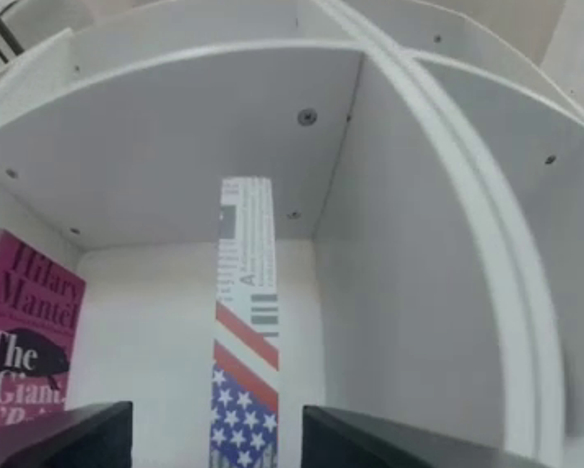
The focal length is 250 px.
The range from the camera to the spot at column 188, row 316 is 28.3 centimetres.
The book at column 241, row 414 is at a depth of 9.7 centimetres.
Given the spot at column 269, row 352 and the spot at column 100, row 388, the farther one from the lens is the spot at column 100, row 388.
